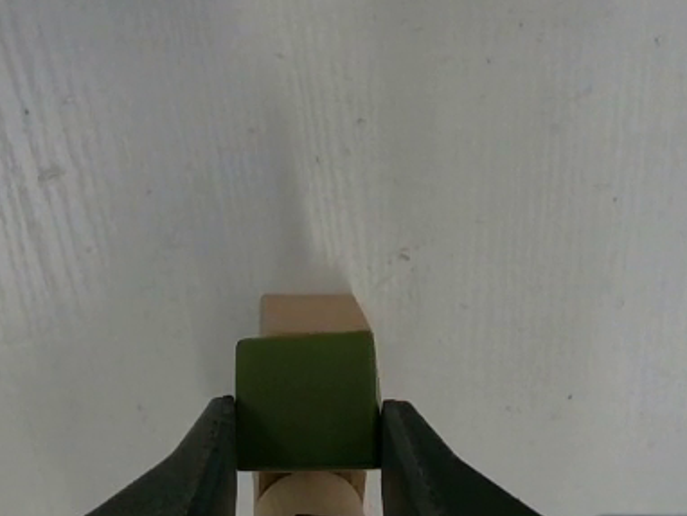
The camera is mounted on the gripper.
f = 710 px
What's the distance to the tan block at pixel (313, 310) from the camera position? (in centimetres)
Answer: 20.3 cm.
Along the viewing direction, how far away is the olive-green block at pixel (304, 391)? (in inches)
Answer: 5.5 in.
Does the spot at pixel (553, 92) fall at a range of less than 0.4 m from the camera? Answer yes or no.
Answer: Yes.
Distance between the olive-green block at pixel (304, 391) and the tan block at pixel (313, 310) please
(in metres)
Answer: 0.064 m.
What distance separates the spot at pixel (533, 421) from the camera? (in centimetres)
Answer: 24.1 cm.
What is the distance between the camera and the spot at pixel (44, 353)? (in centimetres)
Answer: 20.8 cm.
